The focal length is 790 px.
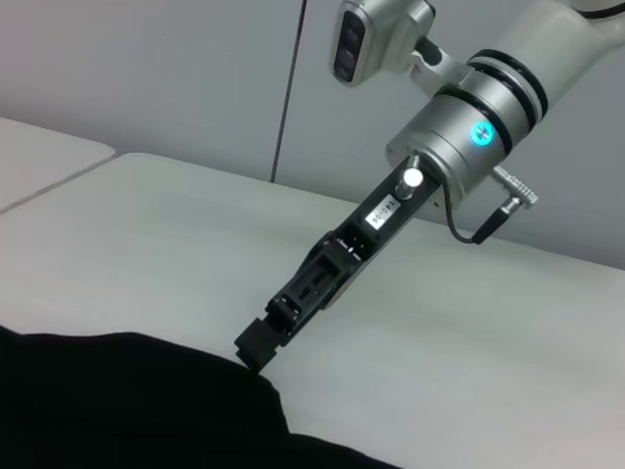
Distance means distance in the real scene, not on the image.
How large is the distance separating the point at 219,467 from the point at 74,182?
433 millimetres

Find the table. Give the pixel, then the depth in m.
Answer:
[129, 242], 0.629 m

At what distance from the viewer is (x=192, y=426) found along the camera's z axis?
0.40 meters

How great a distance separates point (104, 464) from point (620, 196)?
25.09 inches

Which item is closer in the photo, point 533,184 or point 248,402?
point 248,402

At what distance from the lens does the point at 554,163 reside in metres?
0.83

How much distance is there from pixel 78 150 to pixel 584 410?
0.55m

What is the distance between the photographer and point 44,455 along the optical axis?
1.174 feet

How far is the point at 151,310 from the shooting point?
0.53 meters

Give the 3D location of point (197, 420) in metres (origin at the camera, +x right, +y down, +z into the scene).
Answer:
(-0.059, 0.095, 0.404)

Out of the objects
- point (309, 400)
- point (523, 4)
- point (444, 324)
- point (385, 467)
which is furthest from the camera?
point (523, 4)

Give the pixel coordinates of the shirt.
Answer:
(64,430)

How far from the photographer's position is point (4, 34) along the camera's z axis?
856 millimetres

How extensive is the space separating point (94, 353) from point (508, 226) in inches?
20.58

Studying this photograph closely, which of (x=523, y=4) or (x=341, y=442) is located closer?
(x=341, y=442)

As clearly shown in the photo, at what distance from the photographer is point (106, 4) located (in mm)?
833

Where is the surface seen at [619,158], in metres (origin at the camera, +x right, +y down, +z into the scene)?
(0.308, -0.077, 0.815)

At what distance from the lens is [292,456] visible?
388mm

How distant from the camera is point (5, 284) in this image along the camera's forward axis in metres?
0.53
